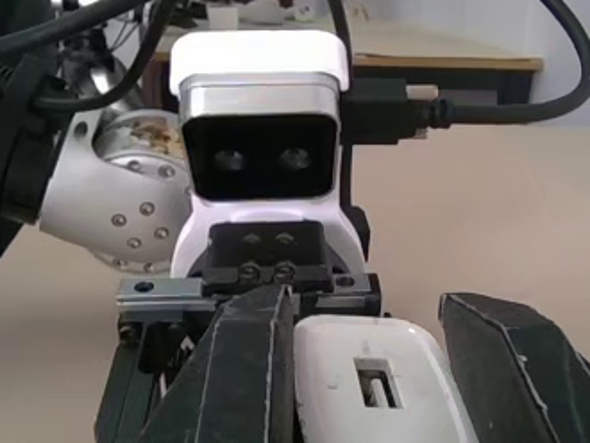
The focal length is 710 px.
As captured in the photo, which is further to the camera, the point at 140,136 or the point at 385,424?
the point at 140,136

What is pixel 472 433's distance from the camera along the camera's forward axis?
82 millimetres

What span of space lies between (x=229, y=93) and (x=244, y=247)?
0.151ft

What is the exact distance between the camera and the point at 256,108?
187 mm

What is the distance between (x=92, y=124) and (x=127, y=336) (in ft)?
0.350

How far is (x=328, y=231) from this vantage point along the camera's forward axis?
217 millimetres

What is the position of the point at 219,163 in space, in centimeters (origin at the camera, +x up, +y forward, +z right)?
(1.6, 19.9, -2.1)

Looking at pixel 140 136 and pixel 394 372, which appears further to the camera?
pixel 140 136

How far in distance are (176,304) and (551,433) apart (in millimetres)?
152

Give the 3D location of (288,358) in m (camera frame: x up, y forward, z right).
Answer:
(-0.016, 0.080, -0.001)

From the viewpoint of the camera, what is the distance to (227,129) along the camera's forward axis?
0.190 meters

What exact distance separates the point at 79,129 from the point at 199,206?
8.6 cm

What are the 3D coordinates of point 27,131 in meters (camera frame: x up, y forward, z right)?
(0.034, 0.268, -0.100)

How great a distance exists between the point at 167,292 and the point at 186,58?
6.7 centimetres

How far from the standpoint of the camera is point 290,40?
19.6 centimetres

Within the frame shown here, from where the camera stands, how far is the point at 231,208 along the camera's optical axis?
0.700 feet

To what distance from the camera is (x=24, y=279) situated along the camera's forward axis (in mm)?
363

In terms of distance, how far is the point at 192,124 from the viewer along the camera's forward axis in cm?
18.8

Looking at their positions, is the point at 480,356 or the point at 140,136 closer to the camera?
the point at 480,356

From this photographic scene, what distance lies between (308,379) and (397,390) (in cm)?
1.1

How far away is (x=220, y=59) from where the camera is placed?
7.53 inches
